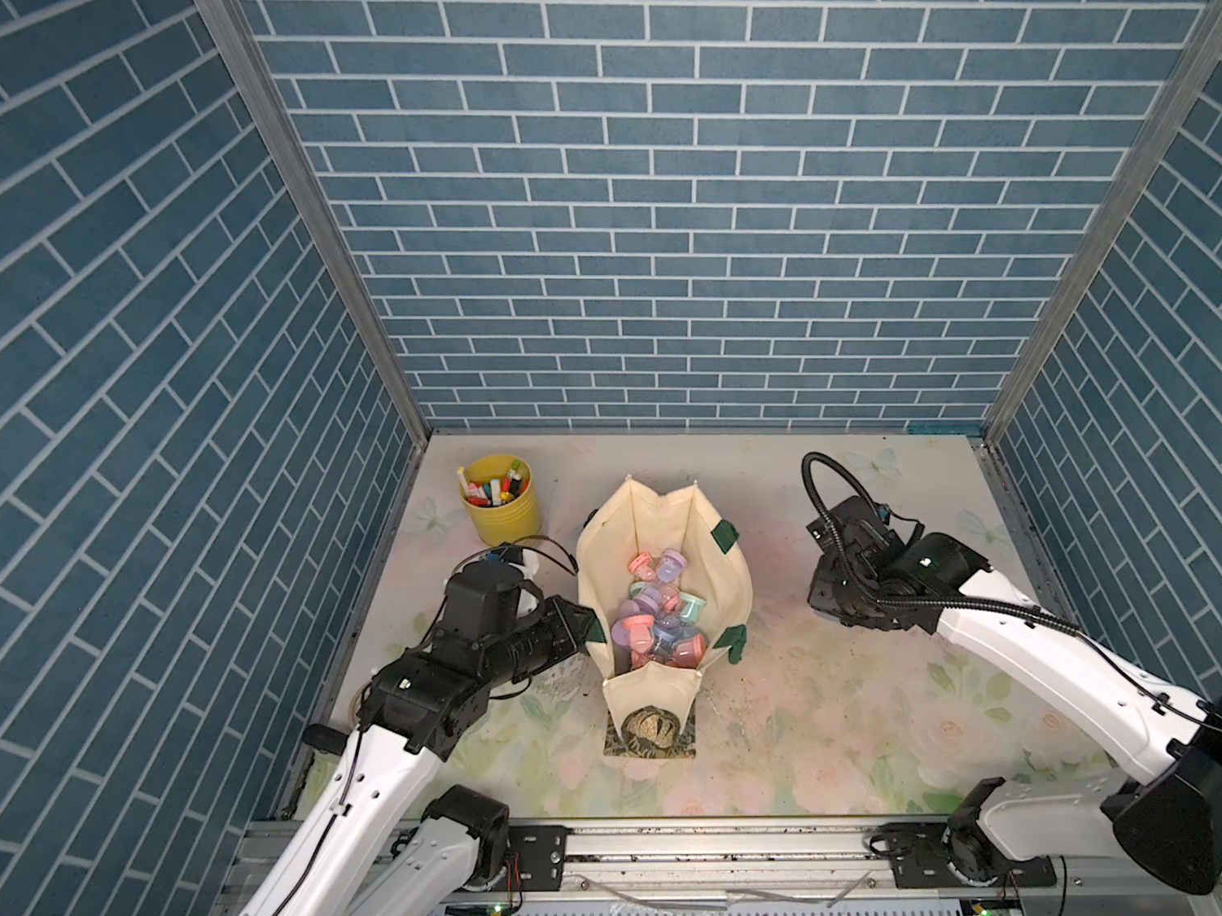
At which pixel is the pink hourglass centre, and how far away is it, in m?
(640, 563), 0.971 m
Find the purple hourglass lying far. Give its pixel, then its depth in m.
(668, 563), 0.950 m
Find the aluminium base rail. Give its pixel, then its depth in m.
(637, 891), 0.736 m
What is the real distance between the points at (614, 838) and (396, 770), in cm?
42.1
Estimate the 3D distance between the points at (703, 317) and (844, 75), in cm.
41.1
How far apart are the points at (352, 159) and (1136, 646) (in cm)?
134.7
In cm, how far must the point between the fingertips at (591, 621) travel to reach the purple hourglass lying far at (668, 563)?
22.7
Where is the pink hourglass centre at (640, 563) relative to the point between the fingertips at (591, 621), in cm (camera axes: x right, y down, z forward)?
4.4, -4.4, 22.4
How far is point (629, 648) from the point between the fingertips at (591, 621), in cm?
9.5
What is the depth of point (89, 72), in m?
0.560
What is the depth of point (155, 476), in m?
0.634
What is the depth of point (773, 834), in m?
0.786
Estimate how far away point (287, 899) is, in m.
0.409
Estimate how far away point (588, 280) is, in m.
1.007
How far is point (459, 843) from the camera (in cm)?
61.9
